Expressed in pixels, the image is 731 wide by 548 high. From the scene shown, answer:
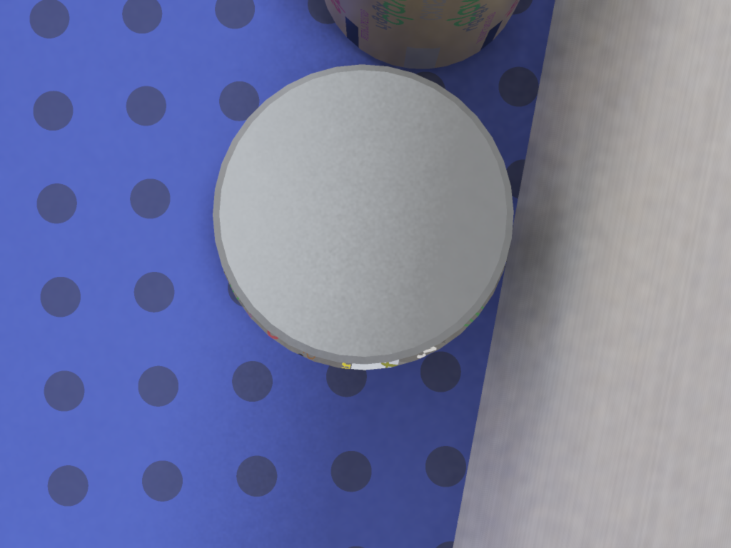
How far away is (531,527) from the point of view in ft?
0.565

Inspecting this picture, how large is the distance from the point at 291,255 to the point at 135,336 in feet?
0.394

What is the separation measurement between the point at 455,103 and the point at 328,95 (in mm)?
31

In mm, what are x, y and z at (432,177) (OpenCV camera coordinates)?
(16, -23, 176)

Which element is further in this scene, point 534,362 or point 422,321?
point 534,362

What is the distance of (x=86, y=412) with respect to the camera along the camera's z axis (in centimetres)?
27.0

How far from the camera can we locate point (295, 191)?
176 millimetres

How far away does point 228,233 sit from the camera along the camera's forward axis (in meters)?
0.175

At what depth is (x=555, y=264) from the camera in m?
0.198

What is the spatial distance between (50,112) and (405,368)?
163mm

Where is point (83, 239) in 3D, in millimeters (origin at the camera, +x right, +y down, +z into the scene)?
(-105, -13, 271)

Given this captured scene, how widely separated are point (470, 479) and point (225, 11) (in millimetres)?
194

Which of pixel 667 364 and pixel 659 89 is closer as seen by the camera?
pixel 667 364

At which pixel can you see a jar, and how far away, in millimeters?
(363, 217), 175 millimeters

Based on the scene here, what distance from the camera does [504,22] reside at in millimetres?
256

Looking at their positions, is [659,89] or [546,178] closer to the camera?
[659,89]

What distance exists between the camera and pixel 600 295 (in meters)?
0.154

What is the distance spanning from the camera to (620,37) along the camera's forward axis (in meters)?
0.176
